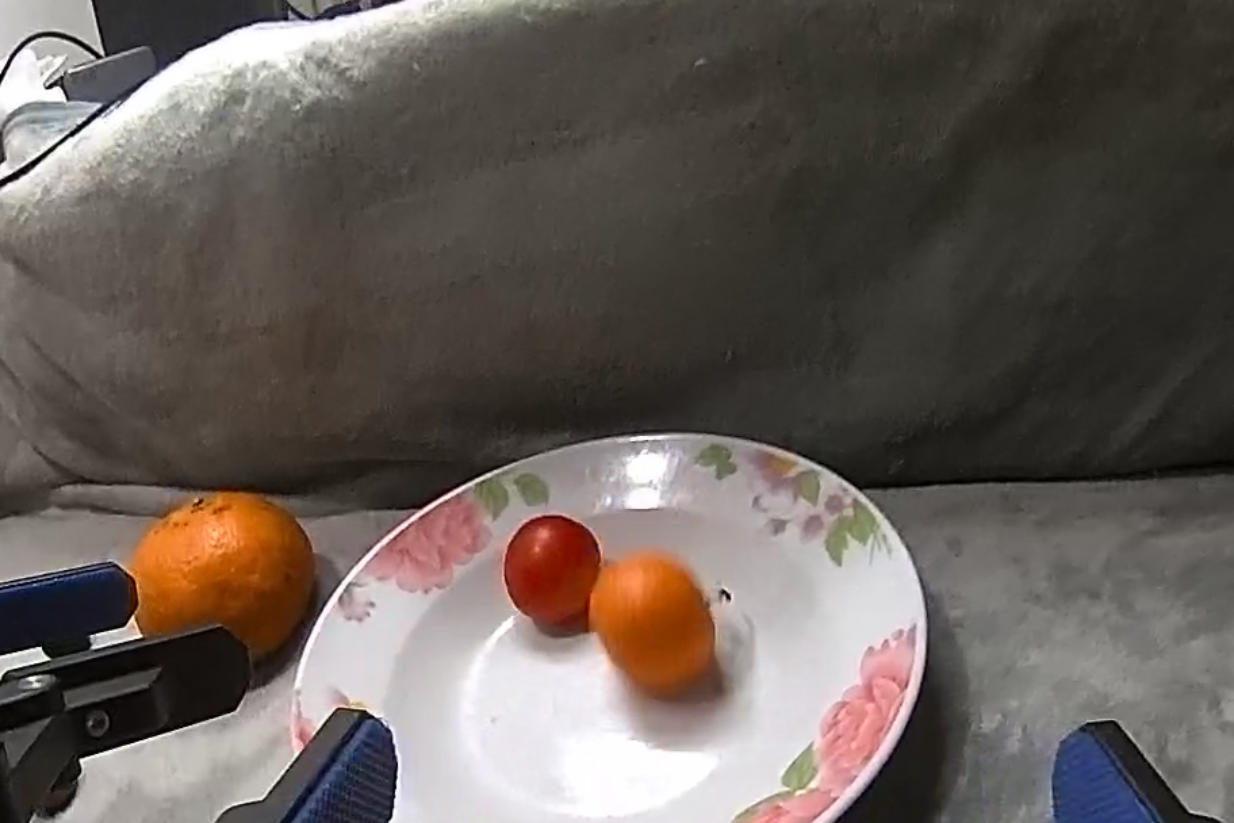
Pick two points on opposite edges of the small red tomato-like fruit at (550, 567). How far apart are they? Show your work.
Real span ≈ 3.2 cm
Endpoints: (533, 618), (567, 517)
Span in pixels = √((567 - 533)² + (618 - 517)²) = 107 px
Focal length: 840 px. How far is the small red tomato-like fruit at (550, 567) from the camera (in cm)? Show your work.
Distance from the camera = focal length × real span / span in pixels = 840 × 3.2 / 107 = 25.1 cm
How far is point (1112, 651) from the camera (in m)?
0.221
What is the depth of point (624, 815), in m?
0.202
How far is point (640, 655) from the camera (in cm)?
21.9
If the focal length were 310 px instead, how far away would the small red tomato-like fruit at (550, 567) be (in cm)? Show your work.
Distance from the camera = focal length × real span / span in pixels = 310 × 3.2 / 107 = 9.3 cm
